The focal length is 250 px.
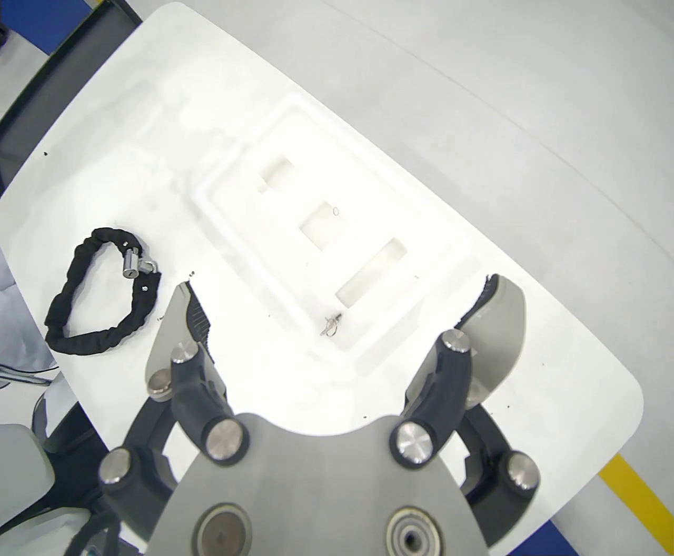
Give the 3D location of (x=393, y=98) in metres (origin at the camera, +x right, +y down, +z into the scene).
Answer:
(0.249, -0.644, 0.949)

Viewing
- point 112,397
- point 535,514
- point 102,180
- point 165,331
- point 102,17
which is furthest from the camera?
point 102,17

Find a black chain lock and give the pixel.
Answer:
[101,296]

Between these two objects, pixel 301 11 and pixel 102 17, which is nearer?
pixel 102 17

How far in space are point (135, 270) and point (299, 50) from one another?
1176 mm

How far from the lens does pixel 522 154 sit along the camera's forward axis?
2.788ft

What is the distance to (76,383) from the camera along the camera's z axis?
376 millimetres

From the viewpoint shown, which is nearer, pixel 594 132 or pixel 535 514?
pixel 535 514

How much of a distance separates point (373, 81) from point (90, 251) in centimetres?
107.7

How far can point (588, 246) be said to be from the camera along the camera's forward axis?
78.4cm

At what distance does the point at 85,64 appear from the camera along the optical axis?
74.0 cm

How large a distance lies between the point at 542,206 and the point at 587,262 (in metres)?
0.241

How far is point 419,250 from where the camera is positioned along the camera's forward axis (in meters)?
0.293

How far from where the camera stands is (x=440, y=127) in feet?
2.973

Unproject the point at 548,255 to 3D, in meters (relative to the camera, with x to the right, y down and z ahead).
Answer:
(0.744, -0.032, 0.804)

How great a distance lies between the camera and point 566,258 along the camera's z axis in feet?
2.602

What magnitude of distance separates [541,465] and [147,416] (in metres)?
0.406

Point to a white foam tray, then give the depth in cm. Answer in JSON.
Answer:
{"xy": [246, 157], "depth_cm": 33.8}

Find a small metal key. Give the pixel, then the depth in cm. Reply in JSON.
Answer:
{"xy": [333, 324], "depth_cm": 29.5}

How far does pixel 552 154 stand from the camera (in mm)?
833
